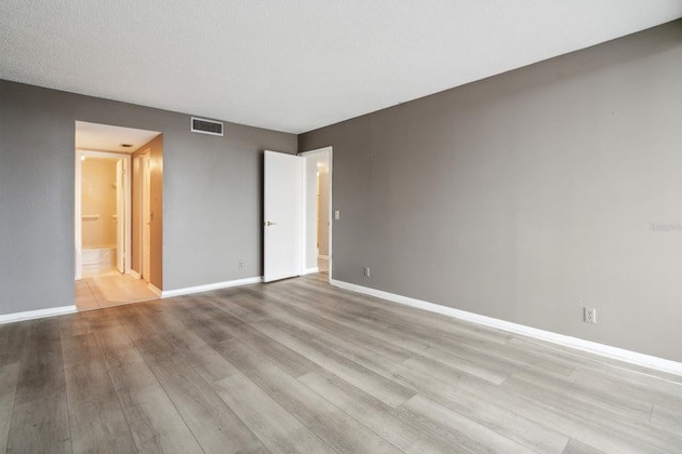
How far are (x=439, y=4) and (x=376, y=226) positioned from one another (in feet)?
9.24

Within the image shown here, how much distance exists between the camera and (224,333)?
10.3ft

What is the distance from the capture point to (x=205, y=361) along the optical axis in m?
2.55

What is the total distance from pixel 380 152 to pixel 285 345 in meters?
2.81

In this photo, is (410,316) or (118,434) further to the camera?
(410,316)

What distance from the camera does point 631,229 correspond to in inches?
98.6

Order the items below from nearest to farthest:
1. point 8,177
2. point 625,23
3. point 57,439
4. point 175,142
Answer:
point 57,439 → point 625,23 → point 8,177 → point 175,142

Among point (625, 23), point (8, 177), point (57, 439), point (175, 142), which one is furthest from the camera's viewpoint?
point (175, 142)

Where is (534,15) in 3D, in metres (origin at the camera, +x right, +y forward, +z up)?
(1.37, 2.24, 1.49)

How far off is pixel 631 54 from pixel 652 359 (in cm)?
238

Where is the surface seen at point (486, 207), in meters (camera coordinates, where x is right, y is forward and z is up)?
(1.54, 3.33, 0.21)

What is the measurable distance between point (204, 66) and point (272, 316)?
8.79 ft

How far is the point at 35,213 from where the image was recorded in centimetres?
354

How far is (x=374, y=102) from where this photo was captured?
4076 mm

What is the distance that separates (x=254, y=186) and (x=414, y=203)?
9.02 feet

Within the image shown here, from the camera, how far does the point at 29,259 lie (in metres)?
3.52

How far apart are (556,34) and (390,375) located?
292 cm

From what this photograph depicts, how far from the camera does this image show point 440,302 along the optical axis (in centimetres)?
374

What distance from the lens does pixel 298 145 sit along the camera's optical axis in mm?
5895

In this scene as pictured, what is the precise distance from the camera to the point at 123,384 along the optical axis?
221cm

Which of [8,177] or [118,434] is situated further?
[8,177]

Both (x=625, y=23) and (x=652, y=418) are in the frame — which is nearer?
(x=652, y=418)

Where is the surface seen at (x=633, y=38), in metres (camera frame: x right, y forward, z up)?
(2.29, 2.47, 1.48)
